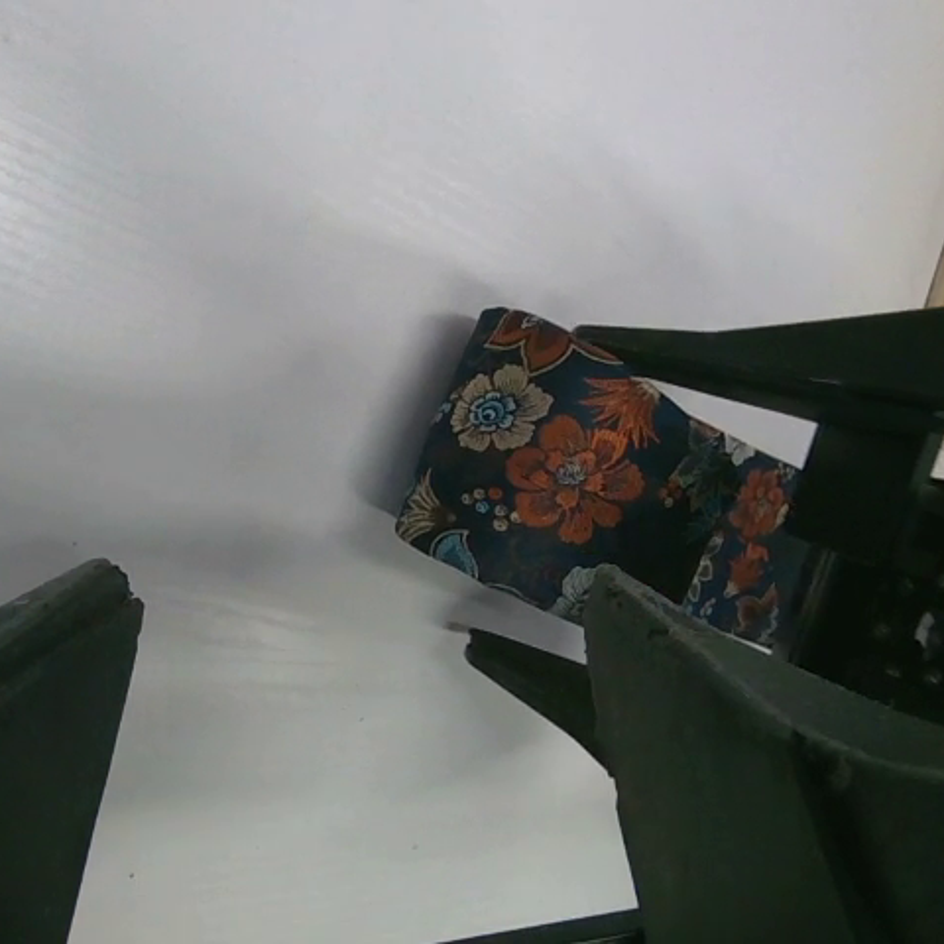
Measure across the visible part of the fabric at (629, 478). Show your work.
Physical size ~ 5.8 cm
Endpoints: (566, 616), (666, 398)
Apparent size = sqrt((666 - 566)**2 + (616 - 398)**2) = 240 px
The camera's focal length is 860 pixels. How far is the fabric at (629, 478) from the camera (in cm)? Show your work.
Distance = focal length * physical size / apparent size = 860 * 5.8 / 240 = 20.8 cm
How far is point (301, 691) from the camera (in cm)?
23.5
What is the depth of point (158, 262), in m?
0.18
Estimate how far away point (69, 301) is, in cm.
17.6
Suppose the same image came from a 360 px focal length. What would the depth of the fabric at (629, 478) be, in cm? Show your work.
Distance = focal length * physical size / apparent size = 360 * 5.8 / 240 = 8.7 cm
